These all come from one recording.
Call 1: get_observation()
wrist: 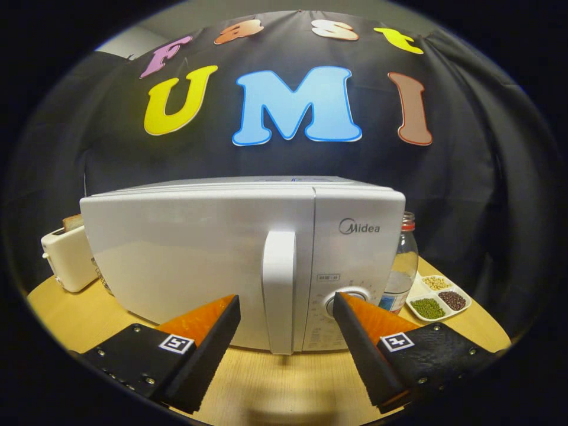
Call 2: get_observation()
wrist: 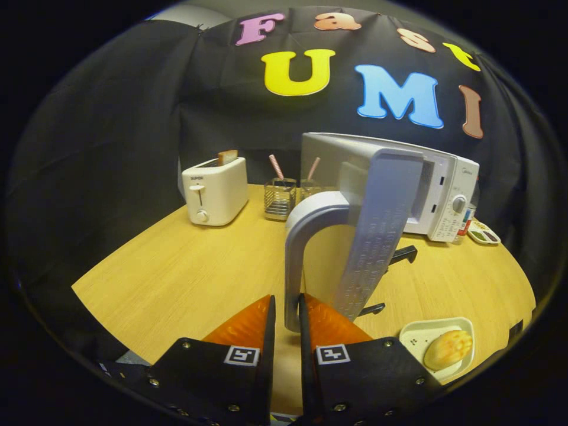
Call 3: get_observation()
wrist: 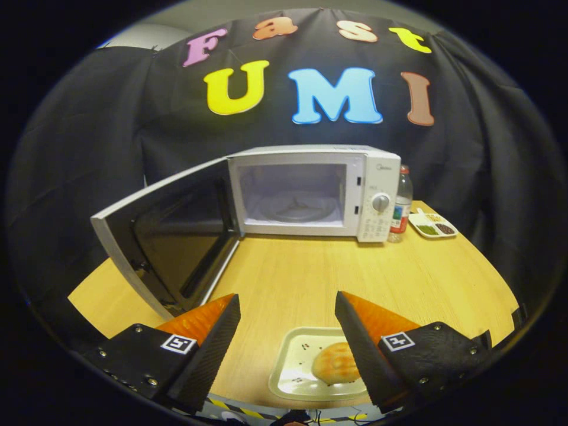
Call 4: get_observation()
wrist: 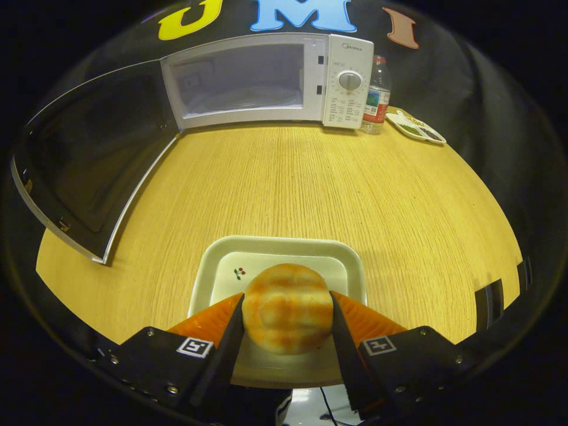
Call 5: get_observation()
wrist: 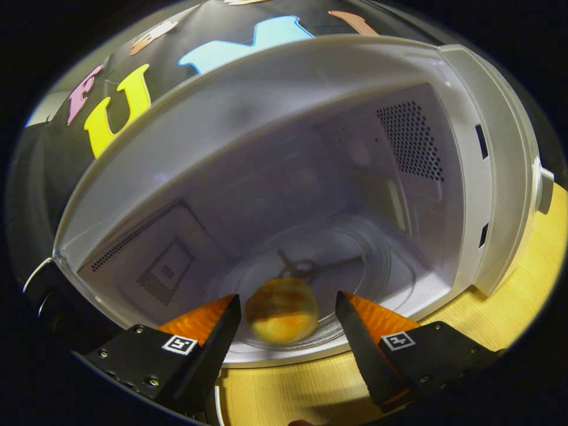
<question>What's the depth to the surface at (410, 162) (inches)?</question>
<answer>about 4.4 in</answer>
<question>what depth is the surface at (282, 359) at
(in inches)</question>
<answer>about 4.7 in</answer>
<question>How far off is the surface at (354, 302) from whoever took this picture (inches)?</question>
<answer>about 4.4 in</answer>
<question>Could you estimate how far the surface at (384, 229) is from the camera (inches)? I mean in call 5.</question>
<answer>about 8.0 in</answer>
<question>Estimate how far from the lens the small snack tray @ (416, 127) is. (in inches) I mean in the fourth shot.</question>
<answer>about 15.0 in</answer>
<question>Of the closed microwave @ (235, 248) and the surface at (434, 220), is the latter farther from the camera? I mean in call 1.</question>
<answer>yes</answer>
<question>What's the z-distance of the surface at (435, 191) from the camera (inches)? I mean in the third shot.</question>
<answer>about 25.3 in</answer>
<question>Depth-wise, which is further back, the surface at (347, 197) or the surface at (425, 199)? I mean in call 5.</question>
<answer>the surface at (347, 197)</answer>
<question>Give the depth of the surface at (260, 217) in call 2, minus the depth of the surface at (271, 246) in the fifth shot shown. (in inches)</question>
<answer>10.1 in</answer>
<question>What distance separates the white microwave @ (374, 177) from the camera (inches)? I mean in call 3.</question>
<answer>about 14.1 in</answer>
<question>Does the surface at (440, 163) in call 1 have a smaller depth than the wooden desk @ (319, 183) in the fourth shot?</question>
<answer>no</answer>
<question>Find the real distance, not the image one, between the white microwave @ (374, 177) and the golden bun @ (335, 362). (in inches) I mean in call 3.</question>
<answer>about 14.8 in</answer>
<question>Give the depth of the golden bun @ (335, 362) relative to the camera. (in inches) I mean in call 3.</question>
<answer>about 6.6 in</answer>
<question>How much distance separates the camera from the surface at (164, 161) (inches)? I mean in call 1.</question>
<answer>about 20.9 in</answer>
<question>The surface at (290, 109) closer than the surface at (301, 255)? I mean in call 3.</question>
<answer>no</answer>
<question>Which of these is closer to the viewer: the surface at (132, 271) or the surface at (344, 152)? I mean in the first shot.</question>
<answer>the surface at (132, 271)</answer>
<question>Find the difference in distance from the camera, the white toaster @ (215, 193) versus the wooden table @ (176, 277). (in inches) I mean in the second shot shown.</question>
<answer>about 5.2 in</answer>
